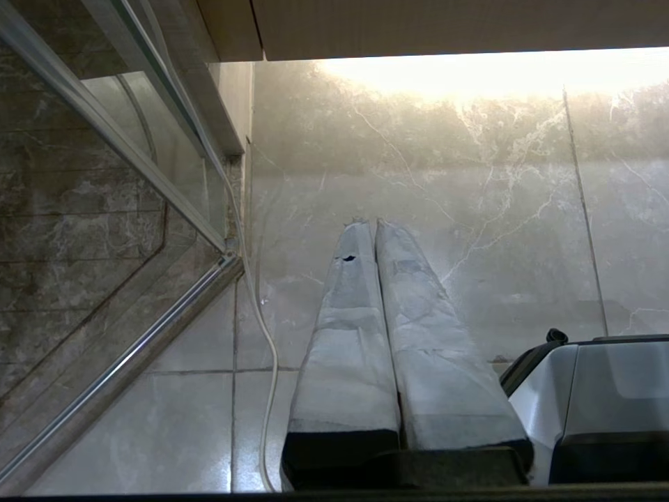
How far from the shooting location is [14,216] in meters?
0.774

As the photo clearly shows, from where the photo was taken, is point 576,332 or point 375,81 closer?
point 576,332

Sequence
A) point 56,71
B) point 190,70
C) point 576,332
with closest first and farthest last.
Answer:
1. point 56,71
2. point 190,70
3. point 576,332

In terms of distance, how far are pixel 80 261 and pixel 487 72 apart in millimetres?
794

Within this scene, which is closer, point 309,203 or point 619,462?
point 619,462

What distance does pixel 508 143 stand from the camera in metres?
0.817

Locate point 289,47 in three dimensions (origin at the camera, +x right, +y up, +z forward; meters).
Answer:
(-0.059, 0.265, 0.599)

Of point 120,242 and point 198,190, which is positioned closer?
point 198,190

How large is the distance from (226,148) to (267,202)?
112 mm

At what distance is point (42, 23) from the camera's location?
28.4 cm

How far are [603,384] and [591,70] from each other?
64.3 centimetres

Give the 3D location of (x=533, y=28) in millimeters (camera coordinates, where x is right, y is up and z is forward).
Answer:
(250, 279, 577)

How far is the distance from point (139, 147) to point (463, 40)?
424 mm

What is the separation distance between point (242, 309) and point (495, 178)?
1.602 ft

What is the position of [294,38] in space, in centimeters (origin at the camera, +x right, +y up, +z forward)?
(-5.1, 26.9, 58.2)

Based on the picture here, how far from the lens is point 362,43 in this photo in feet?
1.944

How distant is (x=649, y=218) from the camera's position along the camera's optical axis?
0.775 m

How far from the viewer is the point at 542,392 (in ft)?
1.533

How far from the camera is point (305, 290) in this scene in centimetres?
75.0

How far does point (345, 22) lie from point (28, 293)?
0.641 metres

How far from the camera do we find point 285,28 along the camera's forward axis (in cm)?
56.6

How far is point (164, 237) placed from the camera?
29.84 inches

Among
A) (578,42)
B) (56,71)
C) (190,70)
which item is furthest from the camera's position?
(578,42)
